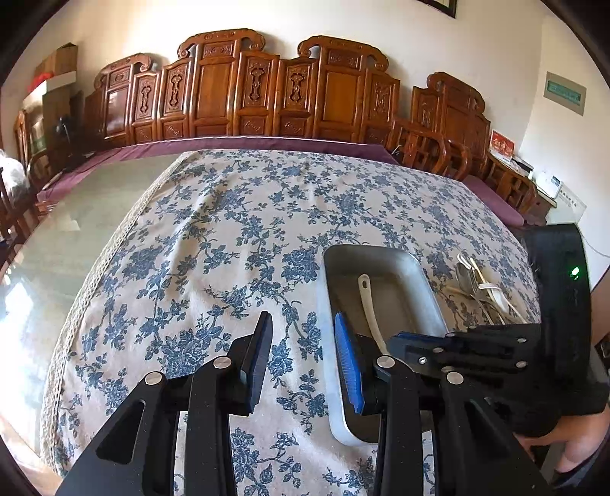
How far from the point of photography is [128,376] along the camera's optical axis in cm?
16.7

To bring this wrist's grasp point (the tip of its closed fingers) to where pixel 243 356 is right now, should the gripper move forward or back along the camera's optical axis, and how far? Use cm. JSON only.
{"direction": "back", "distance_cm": 4.4}

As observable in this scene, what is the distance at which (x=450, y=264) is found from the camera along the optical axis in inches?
14.03

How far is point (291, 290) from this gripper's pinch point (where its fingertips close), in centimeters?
15.2

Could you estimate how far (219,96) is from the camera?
100.6cm

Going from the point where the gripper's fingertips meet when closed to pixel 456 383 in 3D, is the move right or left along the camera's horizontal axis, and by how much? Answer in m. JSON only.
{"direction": "right", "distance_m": 0.051}

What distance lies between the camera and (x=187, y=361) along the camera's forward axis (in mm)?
198

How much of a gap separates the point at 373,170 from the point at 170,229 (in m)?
0.540

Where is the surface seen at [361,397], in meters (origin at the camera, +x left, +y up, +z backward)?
(-0.018, -0.044, -0.065)

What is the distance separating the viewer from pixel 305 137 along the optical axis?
118.1 centimetres

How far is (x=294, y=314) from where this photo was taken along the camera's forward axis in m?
0.256

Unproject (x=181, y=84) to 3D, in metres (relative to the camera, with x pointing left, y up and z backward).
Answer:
(0.707, 1.008, -0.924)

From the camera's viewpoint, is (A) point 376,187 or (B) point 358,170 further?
(B) point 358,170

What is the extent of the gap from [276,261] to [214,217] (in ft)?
0.472

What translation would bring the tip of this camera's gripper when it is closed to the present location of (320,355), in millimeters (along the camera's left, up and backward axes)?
(-17, -61, -93)

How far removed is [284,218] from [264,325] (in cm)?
29.3

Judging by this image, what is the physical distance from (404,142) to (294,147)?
1.913 ft

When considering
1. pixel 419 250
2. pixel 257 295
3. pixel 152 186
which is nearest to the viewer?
pixel 257 295

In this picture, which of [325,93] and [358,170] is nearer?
[358,170]

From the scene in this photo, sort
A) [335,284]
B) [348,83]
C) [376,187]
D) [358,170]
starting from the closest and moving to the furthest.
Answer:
[335,284], [376,187], [358,170], [348,83]

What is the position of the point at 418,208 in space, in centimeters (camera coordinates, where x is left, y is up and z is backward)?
(-26.1, 11.7, -48.5)

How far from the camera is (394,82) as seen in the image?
101.2 centimetres

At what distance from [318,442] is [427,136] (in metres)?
1.097

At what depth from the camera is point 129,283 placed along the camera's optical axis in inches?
9.80

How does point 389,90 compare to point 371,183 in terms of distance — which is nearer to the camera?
point 371,183

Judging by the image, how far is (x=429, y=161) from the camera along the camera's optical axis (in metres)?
0.858

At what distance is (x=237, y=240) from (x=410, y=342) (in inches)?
10.55
